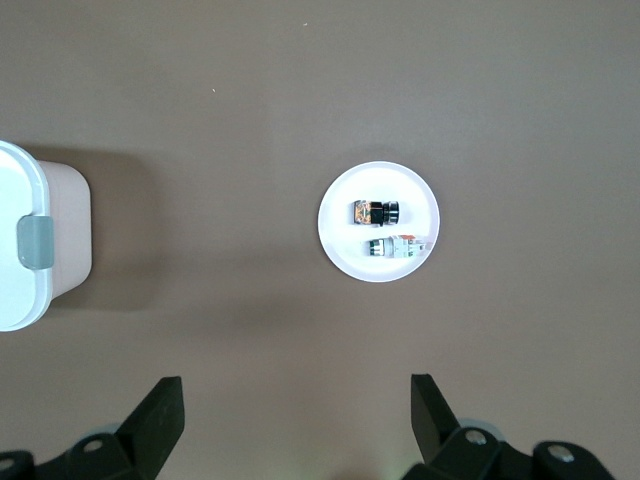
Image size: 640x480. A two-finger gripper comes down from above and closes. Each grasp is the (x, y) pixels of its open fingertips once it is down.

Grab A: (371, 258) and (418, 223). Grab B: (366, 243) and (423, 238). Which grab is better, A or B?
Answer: B

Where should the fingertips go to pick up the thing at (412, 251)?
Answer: [[395, 229], [395, 260]]

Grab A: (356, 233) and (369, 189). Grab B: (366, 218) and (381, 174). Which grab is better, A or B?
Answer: A

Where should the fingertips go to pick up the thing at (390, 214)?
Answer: [[373, 230], [377, 195]]

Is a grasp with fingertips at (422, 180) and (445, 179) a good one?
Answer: No

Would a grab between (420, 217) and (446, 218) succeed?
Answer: Yes

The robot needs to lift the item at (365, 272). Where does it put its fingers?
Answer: [[340, 275], [354, 255]]

